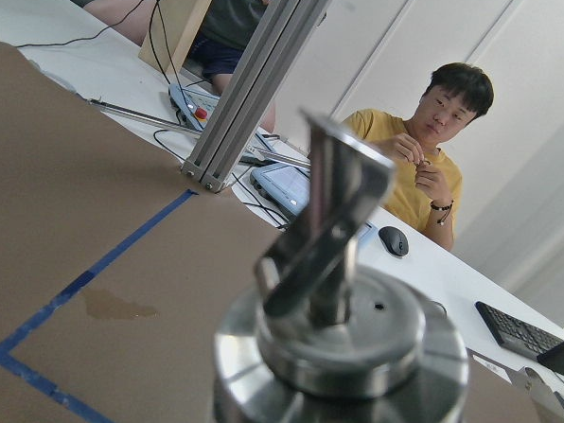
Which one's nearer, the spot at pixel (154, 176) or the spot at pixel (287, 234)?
Closer: the spot at pixel (287, 234)

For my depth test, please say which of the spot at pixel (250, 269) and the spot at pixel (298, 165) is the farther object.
My answer is the spot at pixel (298, 165).

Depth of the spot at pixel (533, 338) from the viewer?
It's about 112.6cm away.

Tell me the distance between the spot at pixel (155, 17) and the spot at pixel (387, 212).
About 87.0cm apart.

